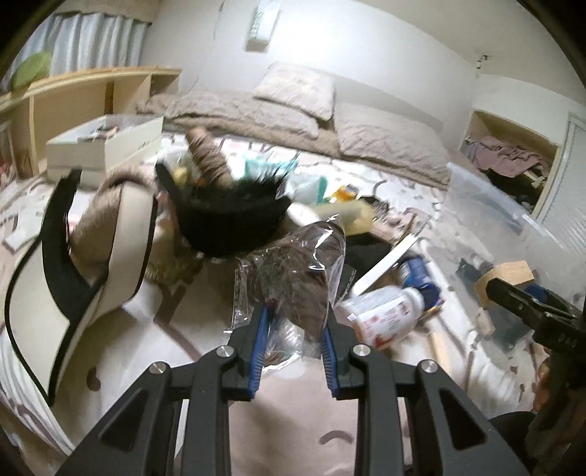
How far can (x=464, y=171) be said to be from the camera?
0.303 metres

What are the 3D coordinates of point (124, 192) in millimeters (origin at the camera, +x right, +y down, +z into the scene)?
(-138, -49, 145)

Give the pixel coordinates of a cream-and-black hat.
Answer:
(73, 286)

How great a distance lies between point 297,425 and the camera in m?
0.155

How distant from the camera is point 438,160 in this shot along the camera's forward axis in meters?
0.893

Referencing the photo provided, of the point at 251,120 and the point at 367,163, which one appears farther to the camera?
the point at 367,163

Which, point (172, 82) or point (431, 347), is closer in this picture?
point (431, 347)

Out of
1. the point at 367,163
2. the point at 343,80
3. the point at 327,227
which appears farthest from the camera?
the point at 343,80

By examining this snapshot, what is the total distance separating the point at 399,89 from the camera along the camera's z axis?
0.990 metres

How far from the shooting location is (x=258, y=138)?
0.809 meters

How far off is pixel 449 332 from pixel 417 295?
11.6 cm

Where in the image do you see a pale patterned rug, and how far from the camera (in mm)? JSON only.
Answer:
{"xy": [121, 329], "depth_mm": 178}

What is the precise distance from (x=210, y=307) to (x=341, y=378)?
199 mm

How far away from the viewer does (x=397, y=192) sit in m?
0.705

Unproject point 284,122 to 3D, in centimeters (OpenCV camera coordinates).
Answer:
(-2.6, -53.4, 82.3)

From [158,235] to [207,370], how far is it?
0.232m

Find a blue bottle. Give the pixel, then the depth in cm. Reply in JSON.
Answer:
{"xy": [418, 278], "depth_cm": 25.7}

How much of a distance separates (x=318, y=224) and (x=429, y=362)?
0.271 feet

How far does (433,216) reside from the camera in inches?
24.19

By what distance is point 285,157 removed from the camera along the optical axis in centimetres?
69.5
